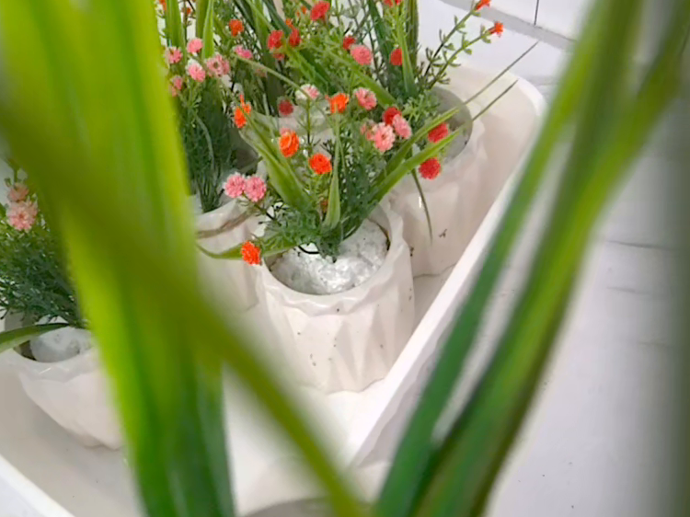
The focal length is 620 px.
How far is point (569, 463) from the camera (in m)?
0.329
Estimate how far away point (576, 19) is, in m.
0.518
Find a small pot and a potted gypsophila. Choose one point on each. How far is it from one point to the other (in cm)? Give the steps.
Small pot: at (338, 335), depth ≈ 32.5 cm
Potted gypsophila: at (332, 251), depth ≈ 31.3 cm
Difference across the image ≈ 3.9 cm
Depth difference = 32.5 − 31.3 = 1.2 cm
Distance = √(difference across the image² + depth difference²) = √(3.9² + 1.2²) = 4.1 cm
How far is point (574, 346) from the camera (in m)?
0.365
